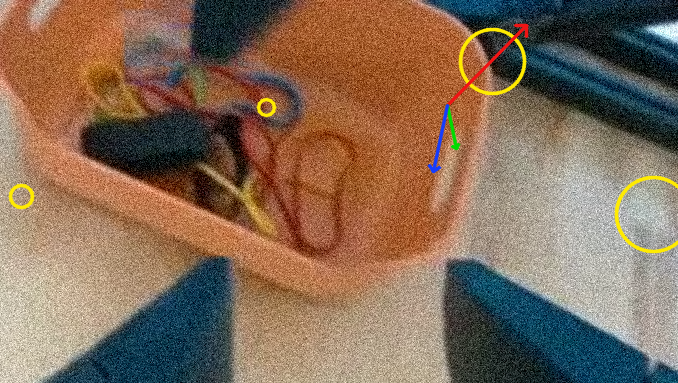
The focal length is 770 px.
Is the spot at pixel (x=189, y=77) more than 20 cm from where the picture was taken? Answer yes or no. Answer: Yes
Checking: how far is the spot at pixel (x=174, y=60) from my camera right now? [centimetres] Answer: About 40.1 cm
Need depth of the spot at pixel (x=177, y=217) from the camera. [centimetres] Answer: About 32.7 cm
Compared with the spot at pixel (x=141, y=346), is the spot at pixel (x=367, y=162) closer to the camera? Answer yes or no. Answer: No
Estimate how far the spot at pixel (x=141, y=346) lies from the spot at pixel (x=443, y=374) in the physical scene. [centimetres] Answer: About 31.3 cm
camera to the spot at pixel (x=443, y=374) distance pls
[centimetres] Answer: About 37.3 cm
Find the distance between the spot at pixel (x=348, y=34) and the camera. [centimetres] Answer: About 39.4 cm
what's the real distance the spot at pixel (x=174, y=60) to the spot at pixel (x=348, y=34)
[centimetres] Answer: About 9.3 cm
